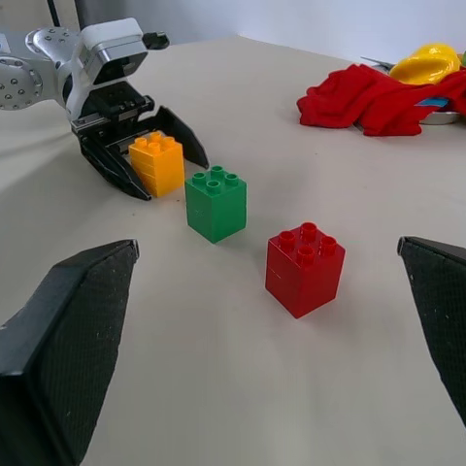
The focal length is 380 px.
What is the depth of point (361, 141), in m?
0.431
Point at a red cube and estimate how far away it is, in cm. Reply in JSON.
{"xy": [304, 257], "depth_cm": 19.2}
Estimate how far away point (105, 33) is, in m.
0.270
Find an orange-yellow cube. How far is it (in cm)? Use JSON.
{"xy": [155, 154], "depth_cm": 29.5}
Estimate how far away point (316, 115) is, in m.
0.456
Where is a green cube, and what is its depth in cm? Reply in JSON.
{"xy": [216, 193], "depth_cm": 25.1}
